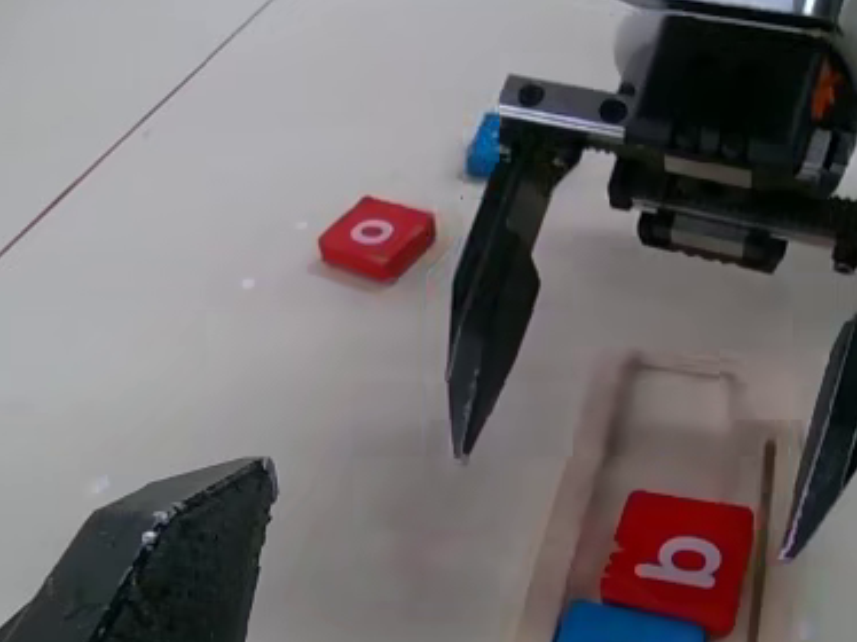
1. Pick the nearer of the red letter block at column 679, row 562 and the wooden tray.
the red letter block
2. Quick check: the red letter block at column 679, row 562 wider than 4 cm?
no
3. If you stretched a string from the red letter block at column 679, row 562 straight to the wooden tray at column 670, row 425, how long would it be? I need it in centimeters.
5 cm
